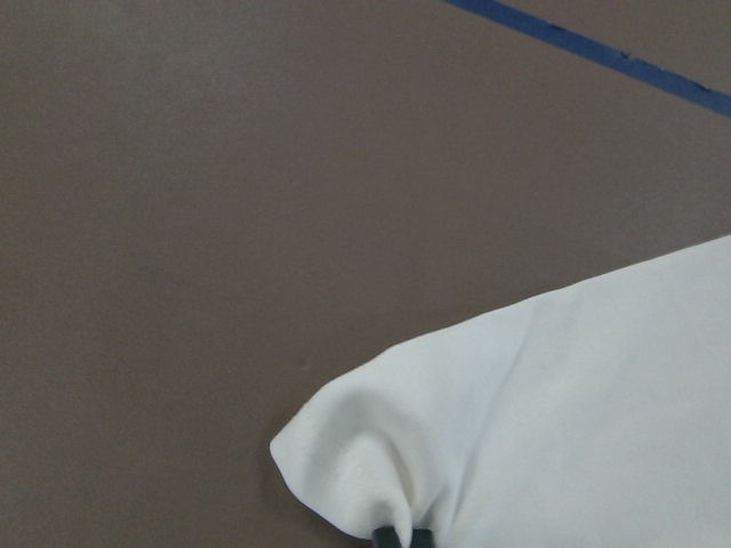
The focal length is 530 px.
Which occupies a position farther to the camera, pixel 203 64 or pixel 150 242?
pixel 203 64

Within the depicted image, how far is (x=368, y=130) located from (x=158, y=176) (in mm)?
78

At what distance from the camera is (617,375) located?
0.174m

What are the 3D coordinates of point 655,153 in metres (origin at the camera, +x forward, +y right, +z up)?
(0.201, 0.109, 0.047)

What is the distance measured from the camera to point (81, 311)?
0.176m

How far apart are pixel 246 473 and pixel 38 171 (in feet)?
0.424

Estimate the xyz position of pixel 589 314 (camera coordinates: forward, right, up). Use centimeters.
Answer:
(18.0, 7.6, -1.3)

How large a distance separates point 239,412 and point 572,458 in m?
0.106

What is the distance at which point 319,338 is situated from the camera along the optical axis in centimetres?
17.6

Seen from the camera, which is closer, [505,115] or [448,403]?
[448,403]

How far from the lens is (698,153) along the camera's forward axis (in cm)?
20.1

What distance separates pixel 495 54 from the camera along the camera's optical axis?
0.210 meters

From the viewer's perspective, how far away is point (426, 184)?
7.62 inches

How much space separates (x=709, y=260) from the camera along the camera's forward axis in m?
0.189

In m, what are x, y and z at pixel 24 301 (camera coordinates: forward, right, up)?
(0.176, -0.113, -0.008)

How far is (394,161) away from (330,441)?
0.101 metres

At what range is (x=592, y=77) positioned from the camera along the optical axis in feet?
0.687

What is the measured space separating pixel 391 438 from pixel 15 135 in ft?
0.565

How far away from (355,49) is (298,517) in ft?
0.558

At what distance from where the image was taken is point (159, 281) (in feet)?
0.590

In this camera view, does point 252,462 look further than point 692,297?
No
